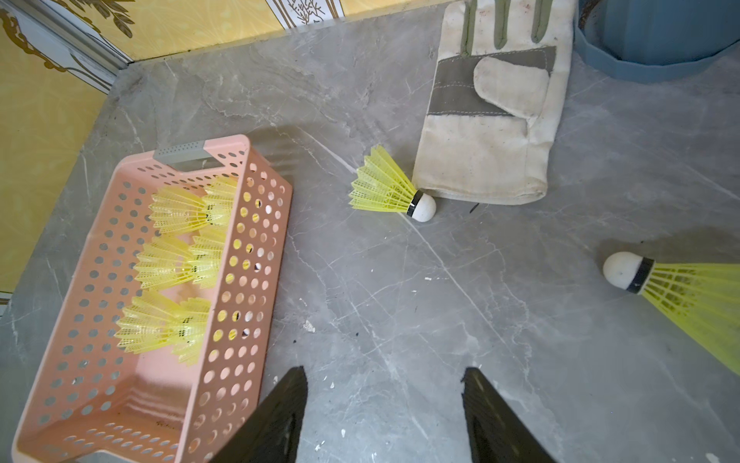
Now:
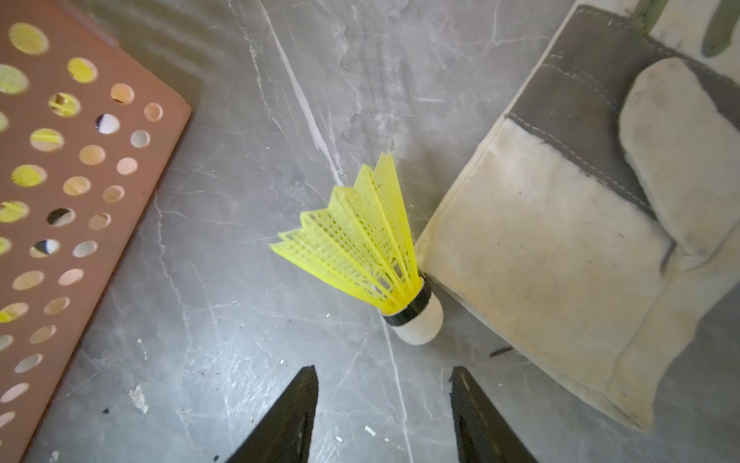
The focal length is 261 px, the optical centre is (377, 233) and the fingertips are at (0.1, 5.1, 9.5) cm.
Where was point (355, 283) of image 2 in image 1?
[384, 204]
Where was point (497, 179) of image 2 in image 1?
[435, 139]
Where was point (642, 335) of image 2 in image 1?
[528, 161]
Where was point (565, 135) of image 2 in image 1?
[455, 107]
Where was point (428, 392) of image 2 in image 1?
[448, 245]
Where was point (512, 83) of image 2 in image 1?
[425, 103]
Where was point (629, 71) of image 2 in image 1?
[470, 71]
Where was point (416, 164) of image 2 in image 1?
[398, 155]
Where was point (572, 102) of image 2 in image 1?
[452, 94]
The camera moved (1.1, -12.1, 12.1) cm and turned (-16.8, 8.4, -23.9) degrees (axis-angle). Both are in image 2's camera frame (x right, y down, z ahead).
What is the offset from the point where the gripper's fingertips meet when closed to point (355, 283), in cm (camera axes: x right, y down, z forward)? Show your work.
Same point in image 1: (384, 204)
Lens distortion: small
Without the rotation = (384, 204) rotated by (16.8, -8.4, 23.9) degrees = (374, 121)
Shift in y = 121 − 283 = -162 px
Pixels from centre = 121 − 233 = -112 px
Depth = (focal length × move down − pixels from centre × move ahead) ÷ shift = (261 × (-12.1) − (-112) × 12.1) ÷ (-162) = (-3158.1 − (-1355.2)) ÷ (-162) = -1802.9 ÷ (-162) = 11.1 cm
Right of the camera = (x − centre x) × depth ÷ focal length = (355 − 377) × 11.1 ÷ 261 = -0.9 cm
Down from the camera = (y − centre y) × depth ÷ focal length = (283 − 233) × 11.1 ÷ 261 = 2.1 cm
Offset = (right, down, depth) − fingertips = (-0.9, 2.1, 11.1) − (0.1, 5.1, 9.5) = (-1.0, -3.0, 1.6) cm
If I closed now, would that point be between the fingertips? no
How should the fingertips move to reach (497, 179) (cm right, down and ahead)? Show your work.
Same point in image 1: (435, 139)
Lens distortion: small, but non-square pixels can throw off triangulation
Estimated depth ≈ 13.8 cm
Right of the camera ≈ 6.3 cm
Down from the camera ≈ -2.7 cm
Offset = (right, down, depth) − fingertips = (6.3, -2.7, 13.8) − (0.1, 5.1, 9.5) = (6.2, -7.8, 4.3) cm
If I closed now, would that point be between the fingertips? no
